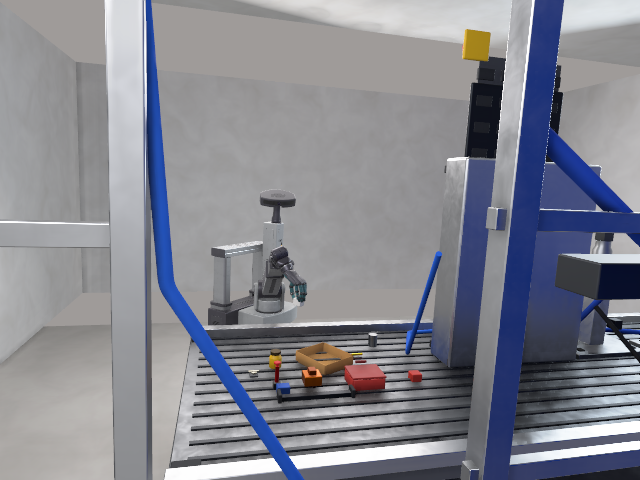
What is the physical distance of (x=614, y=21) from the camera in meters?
3.241

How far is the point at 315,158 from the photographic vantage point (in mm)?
6330

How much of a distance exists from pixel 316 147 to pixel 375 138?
3.012ft

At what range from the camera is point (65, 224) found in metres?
0.669

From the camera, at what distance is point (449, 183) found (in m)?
1.973

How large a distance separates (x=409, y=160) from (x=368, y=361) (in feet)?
16.788

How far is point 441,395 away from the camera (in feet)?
5.579

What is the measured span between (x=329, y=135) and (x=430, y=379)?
16.297ft

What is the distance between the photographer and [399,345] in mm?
2226

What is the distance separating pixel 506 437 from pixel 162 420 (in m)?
2.702

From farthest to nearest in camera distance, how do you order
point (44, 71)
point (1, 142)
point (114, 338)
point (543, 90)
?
point (44, 71) → point (1, 142) → point (543, 90) → point (114, 338)

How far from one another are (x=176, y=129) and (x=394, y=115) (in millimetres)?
3151

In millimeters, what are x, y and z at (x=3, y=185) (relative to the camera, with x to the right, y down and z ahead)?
(-2686, -463, 3674)

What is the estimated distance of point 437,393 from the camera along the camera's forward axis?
1.732 m

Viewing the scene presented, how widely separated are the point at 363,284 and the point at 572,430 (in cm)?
537.3

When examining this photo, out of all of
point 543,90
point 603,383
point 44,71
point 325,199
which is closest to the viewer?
point 543,90

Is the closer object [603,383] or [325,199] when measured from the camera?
[603,383]

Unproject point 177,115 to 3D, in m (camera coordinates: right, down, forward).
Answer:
(-1.917, -1.675, 5.824)

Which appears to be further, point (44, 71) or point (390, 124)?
point (390, 124)

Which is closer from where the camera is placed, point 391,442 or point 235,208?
point 391,442

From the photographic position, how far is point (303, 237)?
21.200ft

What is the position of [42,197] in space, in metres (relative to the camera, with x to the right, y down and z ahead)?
(-2.880, -0.441, 4.493)

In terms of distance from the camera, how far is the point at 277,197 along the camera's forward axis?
267.2 cm
